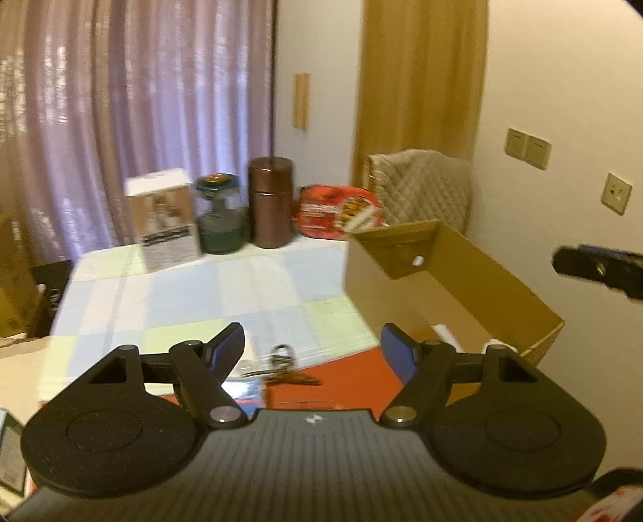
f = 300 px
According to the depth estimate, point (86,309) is 46.6 cm from the camera.
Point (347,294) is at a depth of 56.6 cm.
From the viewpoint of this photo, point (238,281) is 58.9 cm away.
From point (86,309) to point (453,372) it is 63.2 cm.
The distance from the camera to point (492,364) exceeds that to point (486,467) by 3.6 cm.
